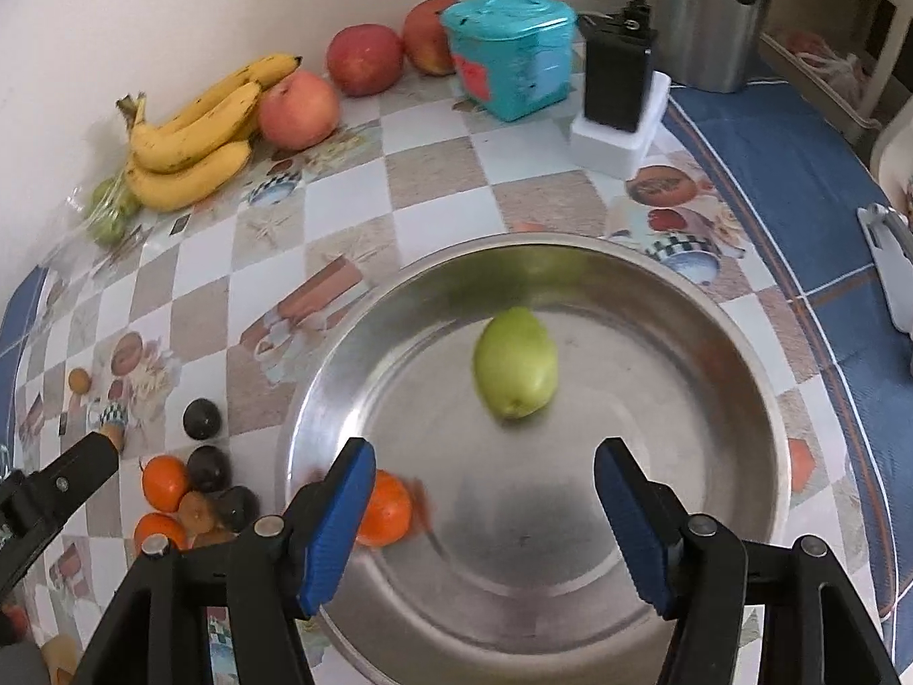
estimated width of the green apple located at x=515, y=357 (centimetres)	4.1
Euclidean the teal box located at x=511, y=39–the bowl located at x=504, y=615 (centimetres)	32.5
